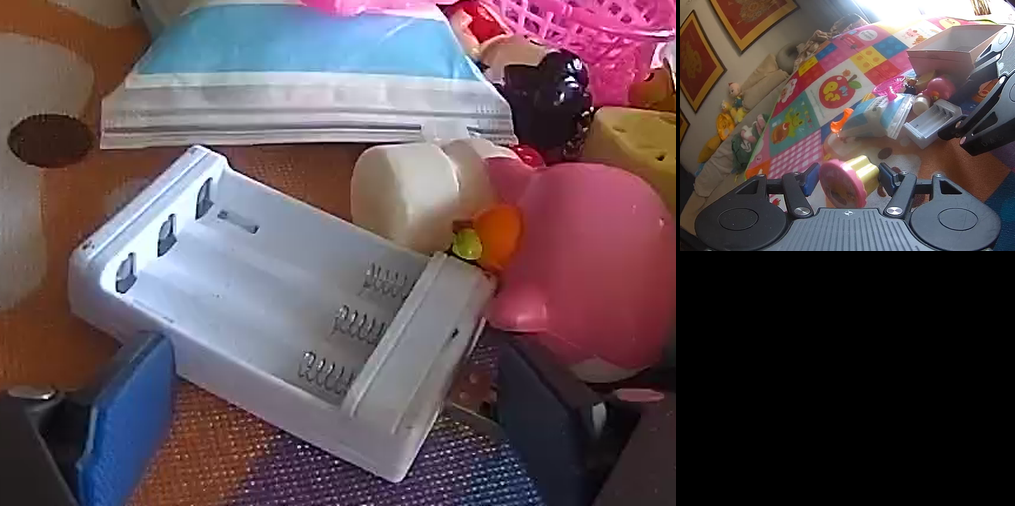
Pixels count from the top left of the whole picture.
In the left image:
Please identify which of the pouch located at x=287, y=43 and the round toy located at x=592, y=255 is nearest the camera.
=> round toy
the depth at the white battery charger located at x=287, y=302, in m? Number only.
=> 0.176
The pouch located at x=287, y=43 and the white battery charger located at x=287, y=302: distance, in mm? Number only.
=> 66
